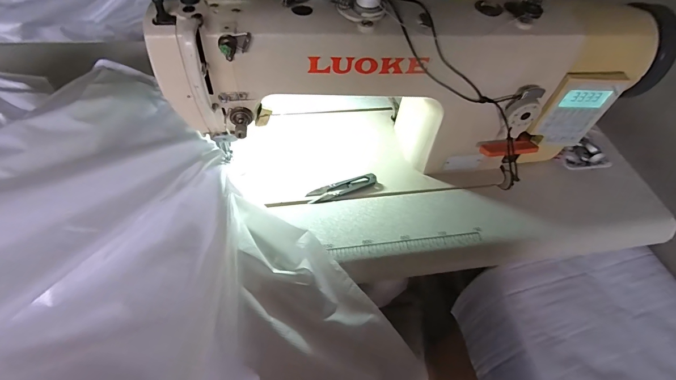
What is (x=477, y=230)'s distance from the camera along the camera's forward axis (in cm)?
47.0

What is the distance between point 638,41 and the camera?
1.315 feet

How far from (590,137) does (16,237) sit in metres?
0.800

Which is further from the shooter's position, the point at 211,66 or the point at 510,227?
the point at 510,227

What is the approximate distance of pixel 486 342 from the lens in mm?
665

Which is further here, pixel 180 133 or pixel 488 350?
pixel 488 350

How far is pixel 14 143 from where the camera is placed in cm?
33.3

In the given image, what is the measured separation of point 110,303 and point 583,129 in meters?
0.599

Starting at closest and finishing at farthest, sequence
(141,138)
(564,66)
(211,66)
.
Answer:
(211,66) → (564,66) → (141,138)

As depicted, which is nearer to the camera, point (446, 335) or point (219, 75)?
point (219, 75)

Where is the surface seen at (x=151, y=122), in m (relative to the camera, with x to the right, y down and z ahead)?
(-0.252, -0.091, 0.463)

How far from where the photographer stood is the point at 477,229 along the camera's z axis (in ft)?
1.546

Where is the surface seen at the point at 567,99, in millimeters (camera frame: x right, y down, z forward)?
(280, -110, 419)

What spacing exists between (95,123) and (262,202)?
0.214m

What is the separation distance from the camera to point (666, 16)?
0.408 m

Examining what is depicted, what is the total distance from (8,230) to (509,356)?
28.20 inches

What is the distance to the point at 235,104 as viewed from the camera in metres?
0.378

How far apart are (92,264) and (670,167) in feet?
3.899

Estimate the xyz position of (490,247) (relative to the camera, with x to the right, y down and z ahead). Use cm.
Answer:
(20.5, 7.7, 46.1)

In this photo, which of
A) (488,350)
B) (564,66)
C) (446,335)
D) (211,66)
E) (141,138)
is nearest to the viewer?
(211,66)

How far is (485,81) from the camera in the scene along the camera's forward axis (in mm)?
391

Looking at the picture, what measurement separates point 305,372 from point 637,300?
621 mm

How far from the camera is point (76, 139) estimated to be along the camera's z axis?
1.248 ft
